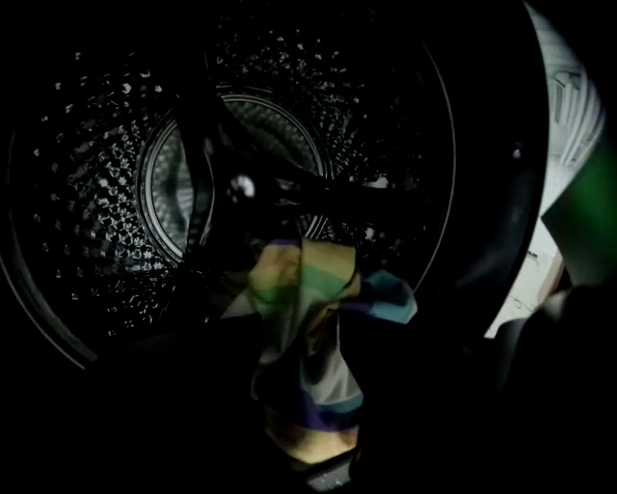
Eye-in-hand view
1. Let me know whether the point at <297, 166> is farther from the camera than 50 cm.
Nope.
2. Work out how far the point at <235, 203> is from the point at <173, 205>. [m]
0.159 m.
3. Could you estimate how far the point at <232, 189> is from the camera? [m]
0.348 m.
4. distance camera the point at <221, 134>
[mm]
268 mm.
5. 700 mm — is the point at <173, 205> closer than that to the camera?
Yep.
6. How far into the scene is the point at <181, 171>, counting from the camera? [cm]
25.1 cm.
